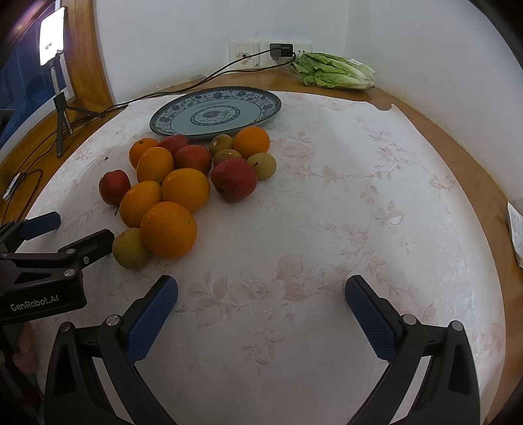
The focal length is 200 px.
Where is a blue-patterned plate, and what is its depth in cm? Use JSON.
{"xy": [206, 114], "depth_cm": 24.4}
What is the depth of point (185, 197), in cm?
12.6
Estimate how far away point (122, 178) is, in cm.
14.0
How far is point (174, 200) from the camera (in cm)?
12.5
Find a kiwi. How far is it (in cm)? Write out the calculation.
Position in the image: (264, 162)
Edge pixels: (256, 153), (270, 176)
Span in pixels = sqrt((270 - 256)^2 + (176 - 153)^2) = 27 px
Physical span ≈ 2.2 cm
Depth = focal length * physical span / span in pixels = 200 * 2.2 / 27 = 16.3 cm
